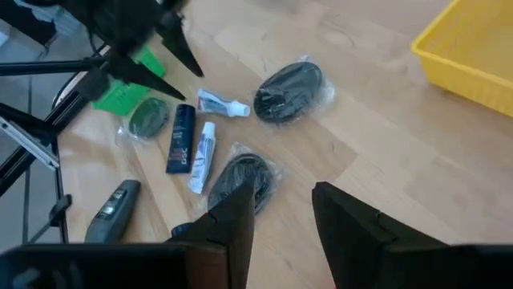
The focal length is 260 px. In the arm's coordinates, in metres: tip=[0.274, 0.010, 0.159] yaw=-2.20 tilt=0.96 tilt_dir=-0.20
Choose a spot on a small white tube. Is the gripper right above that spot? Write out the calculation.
Small white tube: at (202, 163)
Going straight down, the gripper lands at: (362, 240)
Offset right in the image ≈ -0.177 m
Offset up in the image ≈ 0.104 m
Image right, in the arm's axes = (cos(yaw), sin(yaw)) = (cos(-2.20), sin(-2.20)) = (-0.589, -0.808)
Image up, in the arm's axes = (-sin(yaw), cos(yaw)) = (0.808, -0.589)
Move = offset right × image right + offset up × image up = -0.177 × (-0.589, -0.808) + 0.104 × (0.808, -0.589) = (0.188, 0.082) m
New position = tip + move = (0.274, 0.010) + (0.188, 0.082) = (0.462, 0.092) m
Length of the move = √(0.188² + 0.082²) = 0.205 m
Lined up (within 0.02 m)? 0.205 ≥ 0.02, so no
